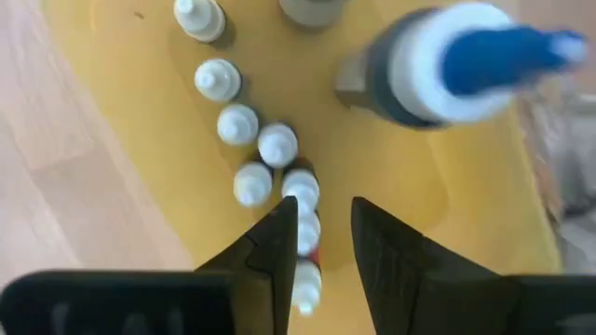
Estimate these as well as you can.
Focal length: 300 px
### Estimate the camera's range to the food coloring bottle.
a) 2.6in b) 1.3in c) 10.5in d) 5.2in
d

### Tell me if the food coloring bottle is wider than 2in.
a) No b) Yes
a

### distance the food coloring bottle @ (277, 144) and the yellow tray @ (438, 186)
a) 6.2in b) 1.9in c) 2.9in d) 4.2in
d

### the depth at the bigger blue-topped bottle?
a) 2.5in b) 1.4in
a

